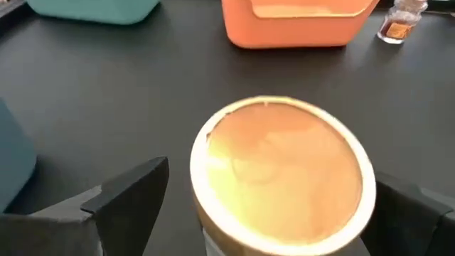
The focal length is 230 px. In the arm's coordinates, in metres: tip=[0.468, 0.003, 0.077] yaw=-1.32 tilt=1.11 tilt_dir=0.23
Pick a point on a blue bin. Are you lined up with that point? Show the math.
Blue bin: pixel (18, 156)
Going straight down, the gripper lands at: (250, 170)
Gap right in the image ≈ -0.160 m
Gap up in the image ≈ 0.038 m
Image right, in the arm's axes = (cos(yaw), sin(yaw)) = (cos(-1.32), sin(-1.32)) = (0.248, -0.969)
Image up, in the arm's axes = (-sin(yaw), cos(yaw)) = (0.969, 0.248)
Move = gap right * image right + gap up * image up = -0.160 * (0.248, -0.969) + 0.038 * (0.969, 0.248) = (-0.003, 0.164) m
New position = tip + move = (0.468, 0.003) + (-0.003, 0.164) = (0.465, 0.167) m
Length of the move = sqrt((-0.003)^2 + 0.164^2) = 0.164 m
Lined up (within 0.02 m)? 0.164 >= 0.02, so no
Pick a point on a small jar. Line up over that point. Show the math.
Small jar: pixel (403, 16)
Going straight down, the gripper lands at: (250, 170)
Gap right in the image ≈ 0.229 m
Gap up in the image ≈ 0.266 m
Image right, in the arm's axes = (cos(yaw), sin(yaw)) = (cos(-1.32), sin(-1.32)) = (0.248, -0.969)
Image up, in the arm's axes = (-sin(yaw), cos(yaw)) = (0.969, 0.248)
Move = gap right * image right + gap up * image up = 0.229 * (0.248, -0.969) + 0.266 * (0.969, 0.248) = (0.315, -0.156) m
New position = tip + move = (0.468, 0.003) + (0.315, -0.156) = (0.783, -0.153) m
Length of the move = sqrt(0.315^2 + (-0.156)^2) = 0.352 m
Lined up already (within 0.02 m)? 0.352 >= 0.02, so no
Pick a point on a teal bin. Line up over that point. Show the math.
Teal bin: pixel (112, 11)
Going straight down, the gripper lands at: (250, 170)
Gap right in the image ≈ -0.173 m
Gap up in the image ≈ 0.281 m
Image right, in the arm's axes = (cos(yaw), sin(yaw)) = (cos(-1.32), sin(-1.32)) = (0.248, -0.969)
Image up, in the arm's axes = (-sin(yaw), cos(yaw)) = (0.969, 0.248)
Move = gap right * image right + gap up * image up = -0.173 * (0.248, -0.969) + 0.281 * (0.969, 0.248) = (0.229, 0.237) m
New position = tip + move = (0.468, 0.003) + (0.229, 0.237) = (0.697, 0.240) m
Length of the move = sqrt(0.229^2 + 0.237^2) = 0.330 m
Lined up already (within 0.02 m)? 0.330 >= 0.02, so no
